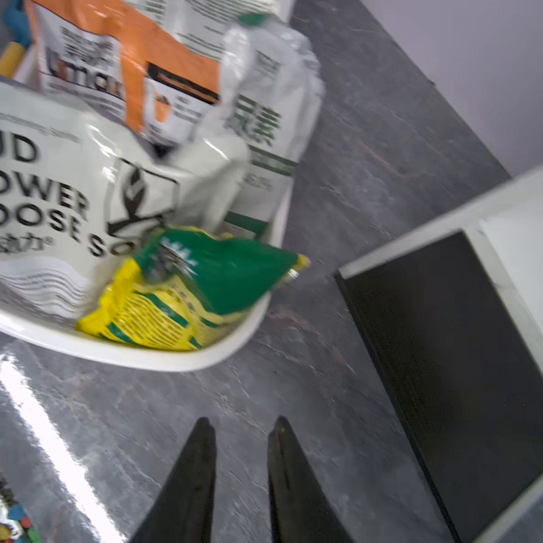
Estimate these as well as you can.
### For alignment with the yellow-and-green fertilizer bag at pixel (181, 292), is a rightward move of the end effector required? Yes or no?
no

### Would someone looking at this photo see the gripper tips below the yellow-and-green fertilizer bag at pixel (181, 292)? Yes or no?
yes

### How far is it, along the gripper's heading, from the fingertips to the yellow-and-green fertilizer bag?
0.102 metres

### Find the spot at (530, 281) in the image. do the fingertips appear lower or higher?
lower

